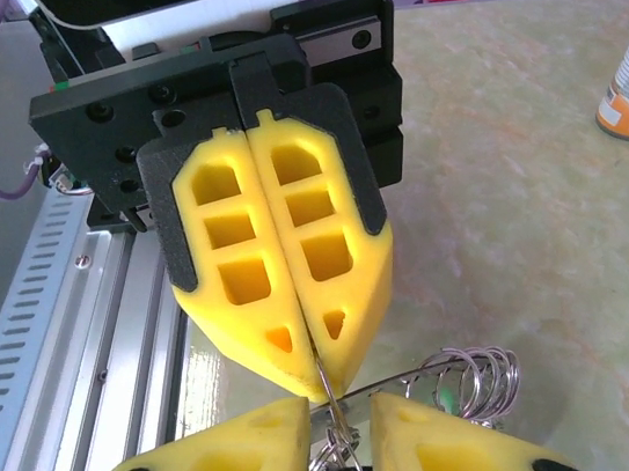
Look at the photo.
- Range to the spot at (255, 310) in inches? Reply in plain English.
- Approximately 3.8 inches.
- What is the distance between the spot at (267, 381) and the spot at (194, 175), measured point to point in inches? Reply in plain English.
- Roughly 8.2 inches.
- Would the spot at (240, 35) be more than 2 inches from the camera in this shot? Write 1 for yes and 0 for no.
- 1
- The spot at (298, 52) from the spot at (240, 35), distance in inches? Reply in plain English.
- The distance is about 1.1 inches.
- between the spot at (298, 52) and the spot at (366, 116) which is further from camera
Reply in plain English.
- The more distant is the spot at (366, 116).
